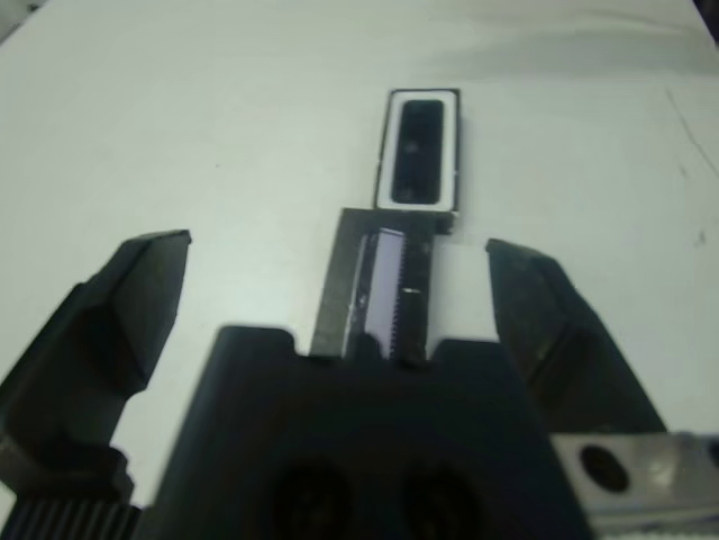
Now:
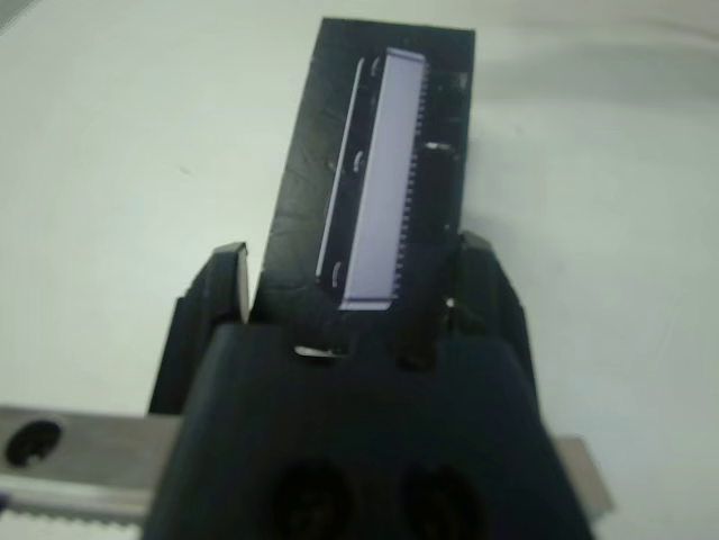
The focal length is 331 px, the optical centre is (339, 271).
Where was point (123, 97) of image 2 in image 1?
[144, 109]
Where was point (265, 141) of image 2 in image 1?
[287, 136]
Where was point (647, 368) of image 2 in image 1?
[627, 277]
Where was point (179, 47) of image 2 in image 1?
[188, 62]
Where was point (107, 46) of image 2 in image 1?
[116, 65]
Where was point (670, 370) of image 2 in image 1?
[644, 276]
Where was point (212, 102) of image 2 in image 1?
[232, 108]
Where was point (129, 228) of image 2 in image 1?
[178, 220]
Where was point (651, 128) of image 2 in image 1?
[607, 100]
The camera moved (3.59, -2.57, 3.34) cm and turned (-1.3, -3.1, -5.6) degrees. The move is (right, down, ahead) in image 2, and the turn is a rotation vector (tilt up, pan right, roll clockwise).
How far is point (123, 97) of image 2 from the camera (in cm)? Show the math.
Match in image 1: (144, 109)
Lens distortion: small
With the camera's turn undone = (144, 109) rotated by (1.3, 3.1, 5.6) degrees = (182, 87)
Disparity in x = 182 - 123 = 59 px
Pixels from centre = 182 - 339 = -157 px
Depth = (focal length × move right - pixels from centre × move ahead) / disparity = (331 × 3.59 - (-157) × 3.34) / 59 = (1188.29 - (-524.38)) / 59 = 1712.67 / 59 = 29.0 cm
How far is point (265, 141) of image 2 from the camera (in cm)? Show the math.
Match in image 1: (287, 136)
Lens distortion: small
With the camera's turn undone = (287, 136) rotated by (1.3, 3.1, 5.6) degrees = (319, 124)
Disparity in x = 319 - 265 = 54 px
Pixels from centre = 319 - 339 = -20 px
Depth = (focal length × move right - pixels from centre × move ahead) / disparity = (331 × 3.59 - (-20) × 3.34) / 54 = (1188.29 - (-66.8)) / 54 = 1255.09 / 54 = 23.2 cm
